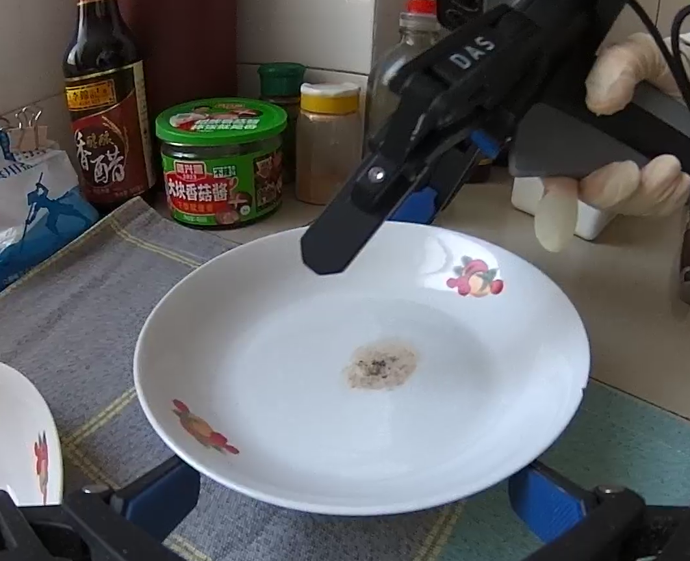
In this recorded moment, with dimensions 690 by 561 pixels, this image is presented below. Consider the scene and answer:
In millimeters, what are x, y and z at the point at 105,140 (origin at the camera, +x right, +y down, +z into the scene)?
(-183, -113, 331)

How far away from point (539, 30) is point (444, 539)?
0.188 m

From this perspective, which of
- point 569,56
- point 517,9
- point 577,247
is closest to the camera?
point 517,9

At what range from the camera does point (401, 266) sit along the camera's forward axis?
232 millimetres

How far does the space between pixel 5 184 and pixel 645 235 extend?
21.32 inches

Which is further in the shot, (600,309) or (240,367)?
(600,309)

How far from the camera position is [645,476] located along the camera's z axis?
0.178 meters

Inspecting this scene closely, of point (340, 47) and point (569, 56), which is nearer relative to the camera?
point (569, 56)

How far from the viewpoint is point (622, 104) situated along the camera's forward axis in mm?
169

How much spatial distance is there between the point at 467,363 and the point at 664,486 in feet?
0.376

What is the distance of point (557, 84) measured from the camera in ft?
0.593

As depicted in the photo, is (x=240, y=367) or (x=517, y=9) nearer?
(x=517, y=9)

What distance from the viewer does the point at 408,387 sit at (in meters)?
0.185

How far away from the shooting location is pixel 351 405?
17.9 centimetres

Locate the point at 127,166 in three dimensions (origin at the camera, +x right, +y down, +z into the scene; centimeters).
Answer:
(-17.1, -9.4, 35.1)

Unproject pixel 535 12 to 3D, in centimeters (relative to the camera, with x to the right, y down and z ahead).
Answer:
(6.9, -10.3, 15.2)

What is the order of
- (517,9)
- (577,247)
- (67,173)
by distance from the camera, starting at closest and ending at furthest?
(517,9)
(67,173)
(577,247)

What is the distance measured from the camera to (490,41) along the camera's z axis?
0.444 ft

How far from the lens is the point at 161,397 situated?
150mm

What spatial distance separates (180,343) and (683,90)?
23.6 cm

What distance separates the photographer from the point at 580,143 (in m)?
0.183

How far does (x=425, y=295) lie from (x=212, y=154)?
18.7cm

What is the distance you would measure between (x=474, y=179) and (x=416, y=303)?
26.7cm
